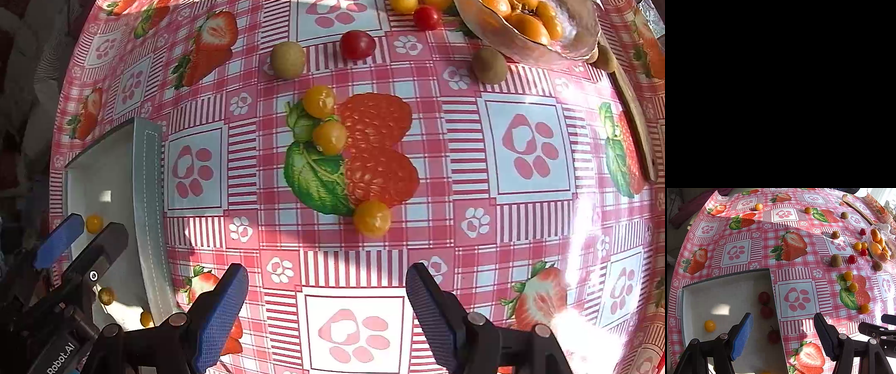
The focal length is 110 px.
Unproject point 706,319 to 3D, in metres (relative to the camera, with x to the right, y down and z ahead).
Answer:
(-0.158, 0.079, 0.184)

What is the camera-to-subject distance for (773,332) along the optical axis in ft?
0.53

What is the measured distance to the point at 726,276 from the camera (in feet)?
0.61

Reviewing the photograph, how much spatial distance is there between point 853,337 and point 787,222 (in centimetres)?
31.6

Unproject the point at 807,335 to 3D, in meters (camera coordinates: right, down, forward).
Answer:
(0.045, 0.096, 0.175)

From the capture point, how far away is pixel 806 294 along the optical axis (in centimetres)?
20.1

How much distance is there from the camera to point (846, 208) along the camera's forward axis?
0.31 m

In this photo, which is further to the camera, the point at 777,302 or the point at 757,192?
the point at 757,192

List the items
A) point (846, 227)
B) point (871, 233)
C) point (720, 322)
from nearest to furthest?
1. point (720, 322)
2. point (871, 233)
3. point (846, 227)

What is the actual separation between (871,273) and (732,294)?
0.33 m

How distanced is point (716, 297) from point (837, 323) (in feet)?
0.81

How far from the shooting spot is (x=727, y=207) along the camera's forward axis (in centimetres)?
33.2

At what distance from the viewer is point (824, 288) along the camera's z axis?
0.20 metres

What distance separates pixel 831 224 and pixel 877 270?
18.2 centimetres

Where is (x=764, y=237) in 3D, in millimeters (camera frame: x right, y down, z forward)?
(-41, -106, 255)

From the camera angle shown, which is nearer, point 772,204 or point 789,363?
point 789,363

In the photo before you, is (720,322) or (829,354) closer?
(829,354)

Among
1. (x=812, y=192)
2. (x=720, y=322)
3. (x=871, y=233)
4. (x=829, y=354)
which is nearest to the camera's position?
(x=829, y=354)

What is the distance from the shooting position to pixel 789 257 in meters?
0.23

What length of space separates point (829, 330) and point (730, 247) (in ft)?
0.89

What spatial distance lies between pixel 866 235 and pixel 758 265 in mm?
341

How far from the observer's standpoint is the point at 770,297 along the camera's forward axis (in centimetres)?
19.5

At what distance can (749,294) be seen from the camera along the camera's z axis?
7.95 inches
